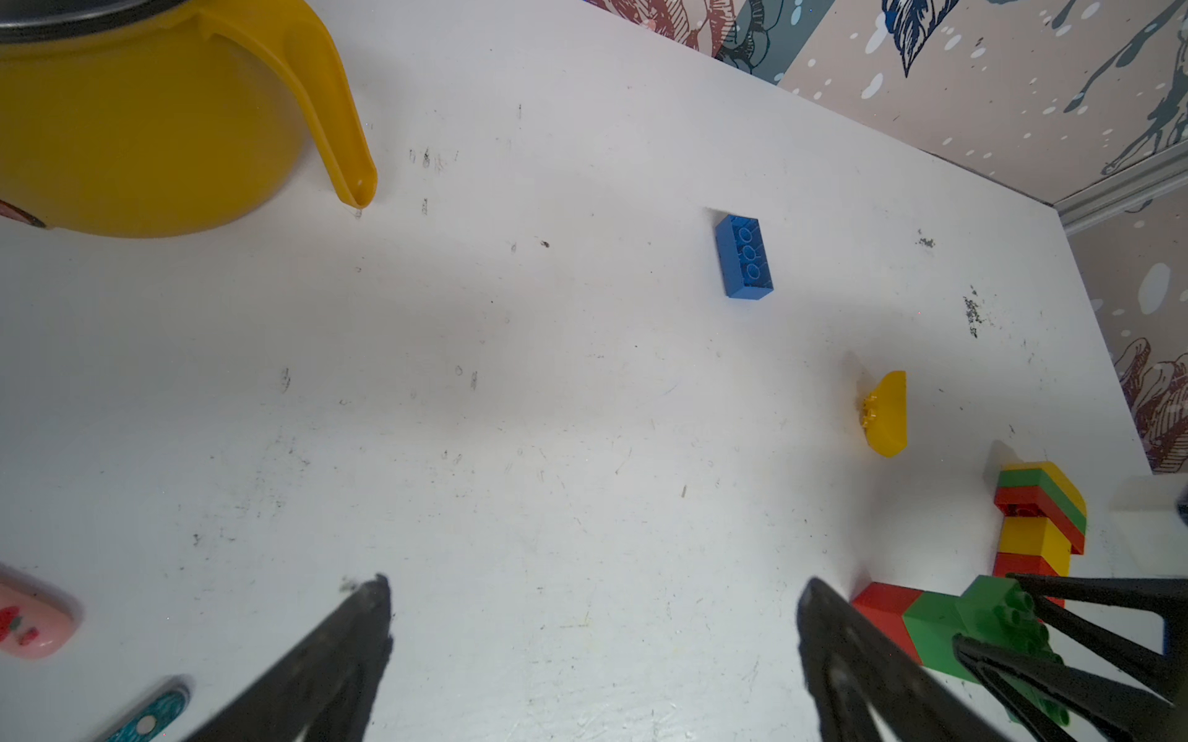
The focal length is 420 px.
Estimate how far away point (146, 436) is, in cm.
19.9
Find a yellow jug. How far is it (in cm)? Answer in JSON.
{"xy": [158, 96], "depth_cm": 15.8}
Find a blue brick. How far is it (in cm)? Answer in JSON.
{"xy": [740, 240], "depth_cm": 35.0}
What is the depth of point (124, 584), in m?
0.183
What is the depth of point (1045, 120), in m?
0.538
